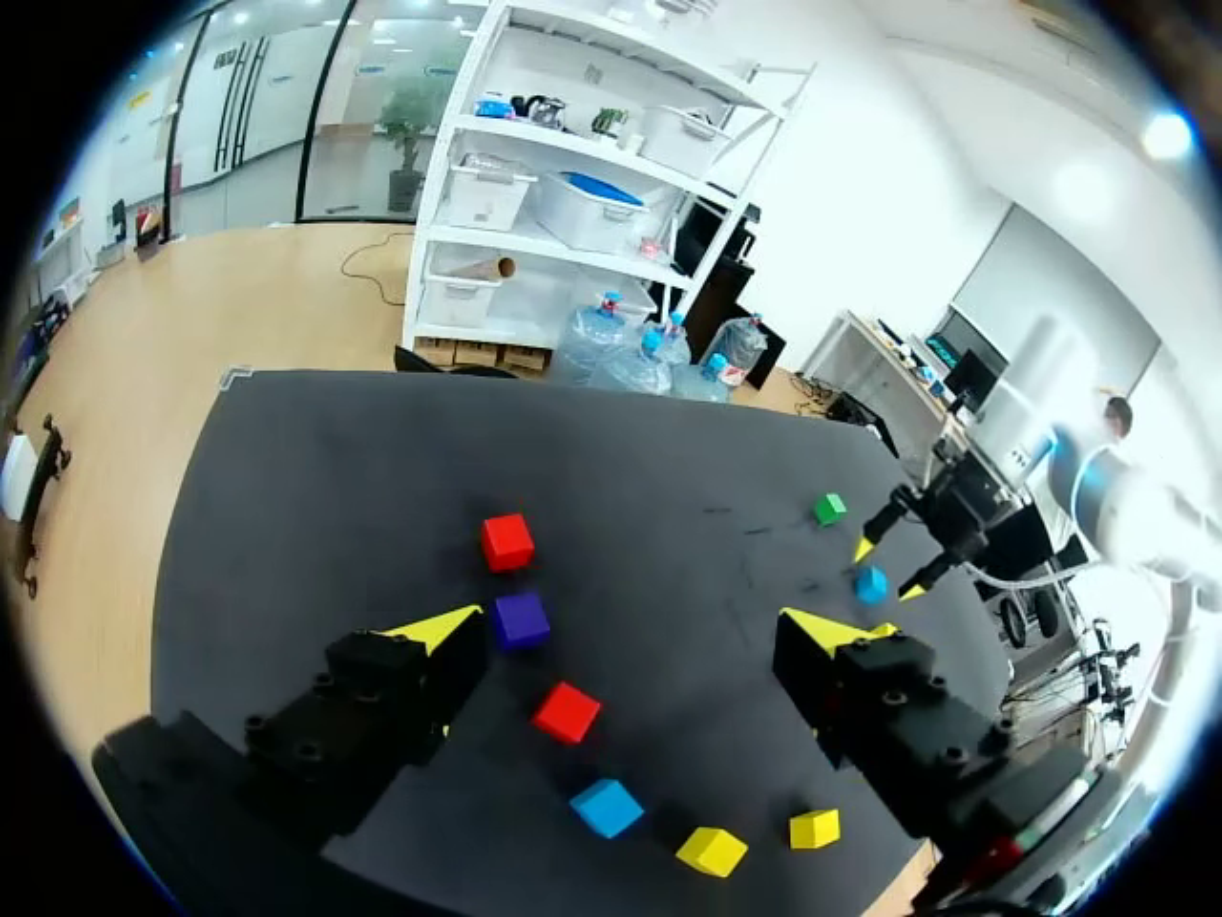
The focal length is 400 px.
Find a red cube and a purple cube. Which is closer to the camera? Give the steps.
Red cube: at (506, 541), depth: about 27.2 cm
Purple cube: at (518, 616), depth: about 23.9 cm
Depths: 23.9 < 27.2
Closer: purple cube
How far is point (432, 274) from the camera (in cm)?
125.0
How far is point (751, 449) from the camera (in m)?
0.539
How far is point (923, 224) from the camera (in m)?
1.931
